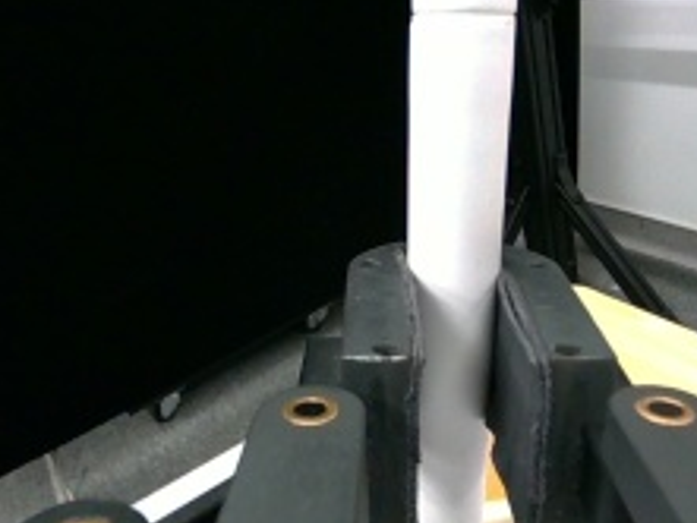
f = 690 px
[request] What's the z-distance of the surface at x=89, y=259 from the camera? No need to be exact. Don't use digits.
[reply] one hundred thirty-one centimetres
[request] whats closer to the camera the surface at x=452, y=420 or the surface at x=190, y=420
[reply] the surface at x=452, y=420
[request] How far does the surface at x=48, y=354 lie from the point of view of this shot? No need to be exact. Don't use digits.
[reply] one hundred thirty-three centimetres
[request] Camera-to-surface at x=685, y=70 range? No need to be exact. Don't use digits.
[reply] one hundred thirty-seven centimetres
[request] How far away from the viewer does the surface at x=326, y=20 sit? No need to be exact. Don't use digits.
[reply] one hundred thirty-eight centimetres
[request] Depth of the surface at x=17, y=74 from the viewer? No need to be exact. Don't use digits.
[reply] one hundred thirteen centimetres
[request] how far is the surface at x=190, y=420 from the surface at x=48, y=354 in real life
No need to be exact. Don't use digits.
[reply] thirty-six centimetres
